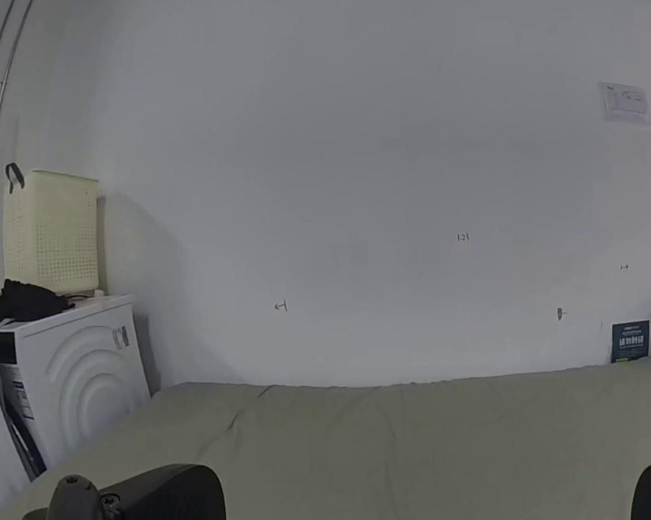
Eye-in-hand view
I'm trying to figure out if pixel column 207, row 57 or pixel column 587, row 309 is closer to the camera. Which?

Pixel column 587, row 309.

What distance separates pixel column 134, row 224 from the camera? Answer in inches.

~57.0 in.

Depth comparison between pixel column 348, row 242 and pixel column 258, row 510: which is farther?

Pixel column 348, row 242.

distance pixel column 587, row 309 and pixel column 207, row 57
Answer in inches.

~70.2 in.

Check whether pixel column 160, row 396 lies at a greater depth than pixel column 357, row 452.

Yes.

